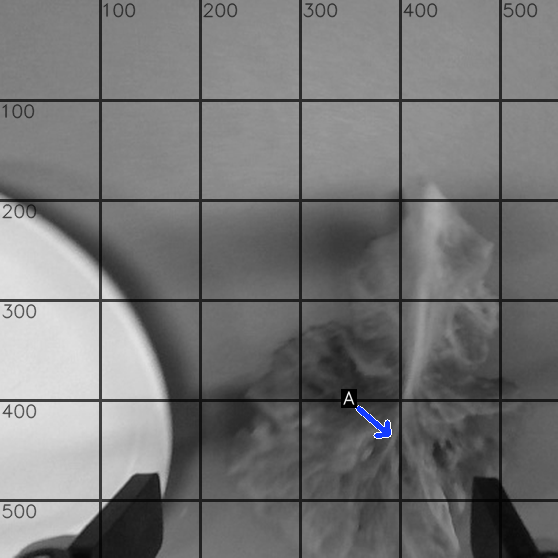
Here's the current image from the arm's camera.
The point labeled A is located 0.059 m from the end effector's fingertips.
